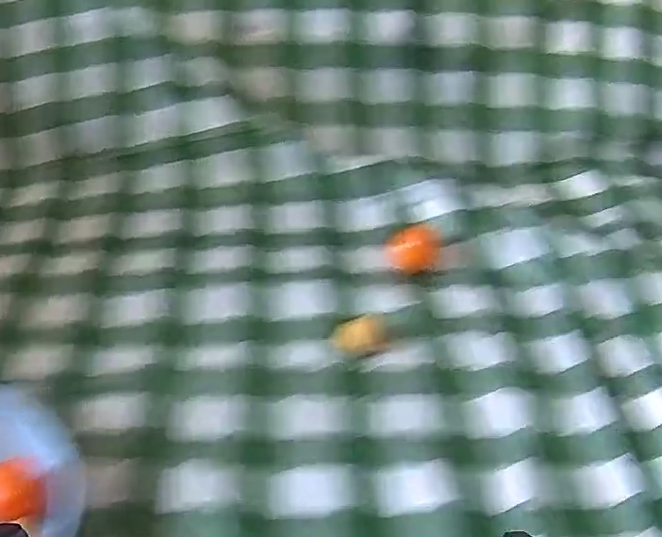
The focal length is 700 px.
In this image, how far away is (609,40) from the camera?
645 mm

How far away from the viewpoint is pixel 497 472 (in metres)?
0.381

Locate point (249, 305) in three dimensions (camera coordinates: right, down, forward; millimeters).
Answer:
(-59, 27, 505)

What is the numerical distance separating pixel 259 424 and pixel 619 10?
541 mm

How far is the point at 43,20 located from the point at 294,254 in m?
0.349

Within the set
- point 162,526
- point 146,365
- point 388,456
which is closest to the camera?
point 162,526

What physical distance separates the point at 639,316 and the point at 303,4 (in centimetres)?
40.3

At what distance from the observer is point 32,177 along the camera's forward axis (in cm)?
65.6

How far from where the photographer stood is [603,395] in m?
0.437

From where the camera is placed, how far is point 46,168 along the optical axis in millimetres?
659

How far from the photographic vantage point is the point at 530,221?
0.580m

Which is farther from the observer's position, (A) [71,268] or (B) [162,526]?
(A) [71,268]

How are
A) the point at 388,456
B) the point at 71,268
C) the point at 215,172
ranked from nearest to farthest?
the point at 388,456 → the point at 71,268 → the point at 215,172

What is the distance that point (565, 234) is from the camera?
567mm

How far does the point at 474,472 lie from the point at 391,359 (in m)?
0.105

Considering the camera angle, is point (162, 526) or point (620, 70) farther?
point (620, 70)

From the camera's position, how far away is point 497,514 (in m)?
0.355

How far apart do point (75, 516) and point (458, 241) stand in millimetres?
375

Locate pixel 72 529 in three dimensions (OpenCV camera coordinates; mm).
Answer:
(-127, 126, 311)

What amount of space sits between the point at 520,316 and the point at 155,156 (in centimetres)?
35.7

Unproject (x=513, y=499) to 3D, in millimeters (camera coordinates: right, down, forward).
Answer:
(102, 124, 364)

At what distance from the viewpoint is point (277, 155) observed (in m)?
0.631
